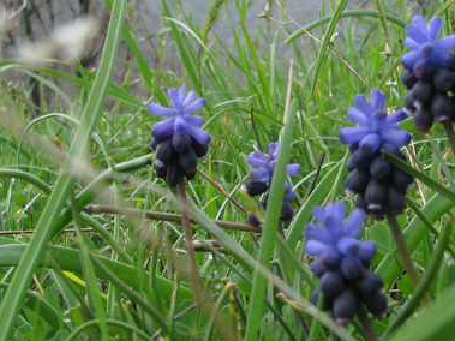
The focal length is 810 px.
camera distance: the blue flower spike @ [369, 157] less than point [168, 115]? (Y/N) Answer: Y
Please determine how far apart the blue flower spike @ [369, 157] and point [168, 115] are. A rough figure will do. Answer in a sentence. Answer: Point [168, 115] lies at a distance from the blue flower spike @ [369, 157] of about 6 cm.
